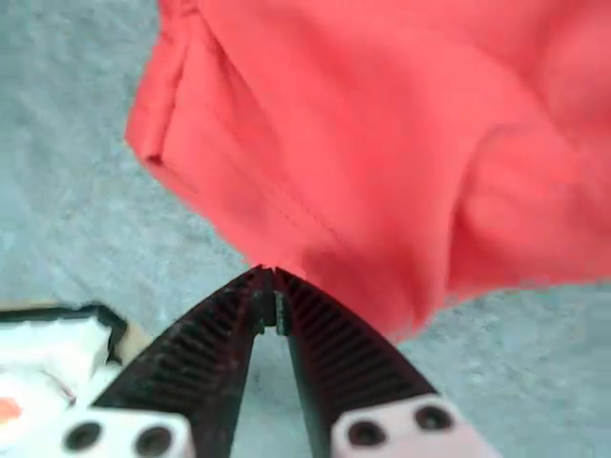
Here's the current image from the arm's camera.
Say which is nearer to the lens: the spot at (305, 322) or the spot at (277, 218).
the spot at (305, 322)
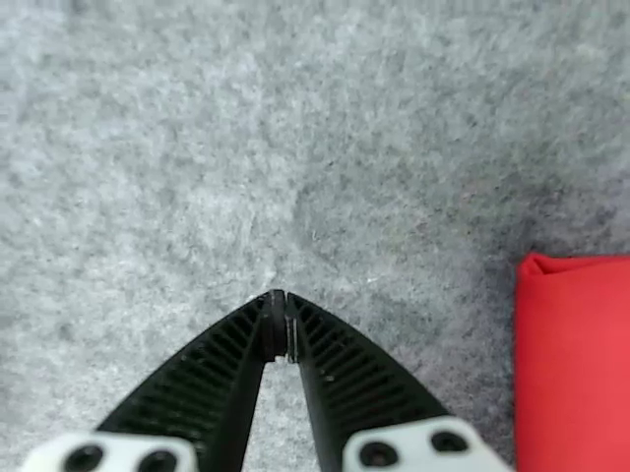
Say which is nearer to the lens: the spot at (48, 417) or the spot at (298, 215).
the spot at (298, 215)
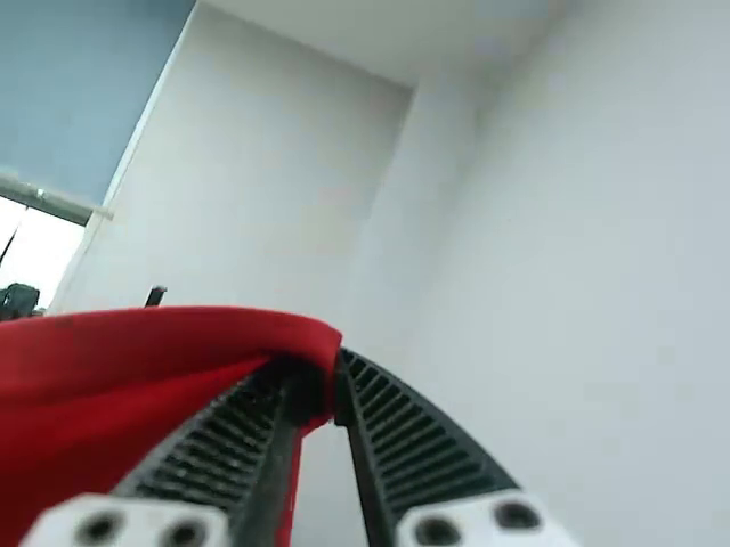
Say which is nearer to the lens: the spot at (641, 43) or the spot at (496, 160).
the spot at (641, 43)
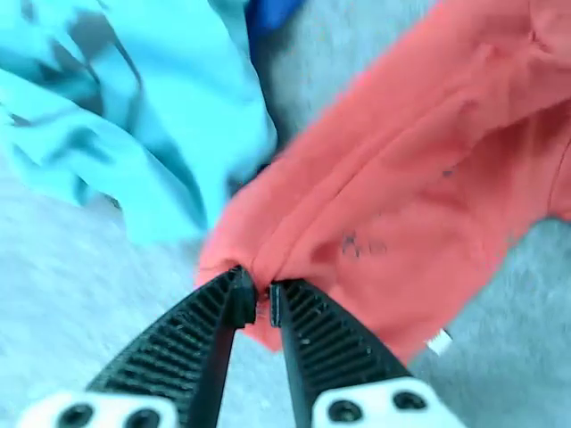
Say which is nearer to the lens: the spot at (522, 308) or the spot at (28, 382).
the spot at (522, 308)
